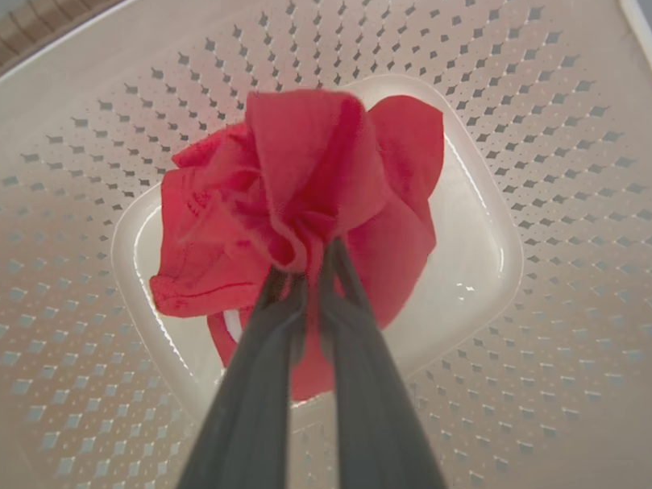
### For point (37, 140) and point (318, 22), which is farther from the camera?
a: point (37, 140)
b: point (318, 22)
b

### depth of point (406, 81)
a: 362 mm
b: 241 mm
b

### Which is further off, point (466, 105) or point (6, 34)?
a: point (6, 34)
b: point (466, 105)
b

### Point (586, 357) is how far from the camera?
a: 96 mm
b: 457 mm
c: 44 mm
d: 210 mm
d

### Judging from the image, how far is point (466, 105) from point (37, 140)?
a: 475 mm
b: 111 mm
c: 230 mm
c

